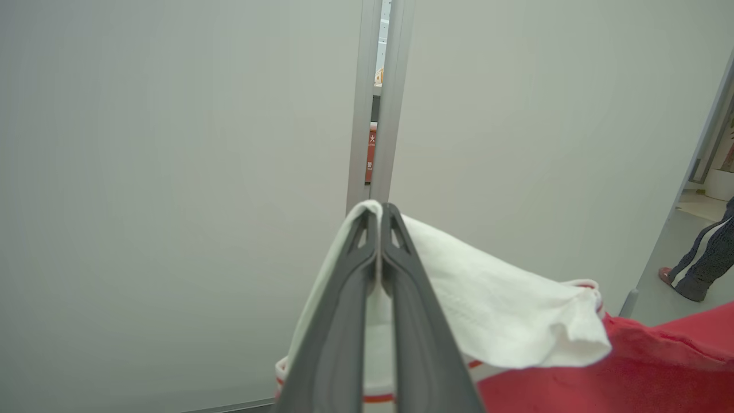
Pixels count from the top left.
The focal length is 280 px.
The photo places the point at [378, 177] at a depth of 521mm.
The point at [87, 163] is at a depth of 389mm.
The photo places the point at [338, 183] at a depth of 502mm.
The camera sees the point at [625, 51] at a depth of 592mm.
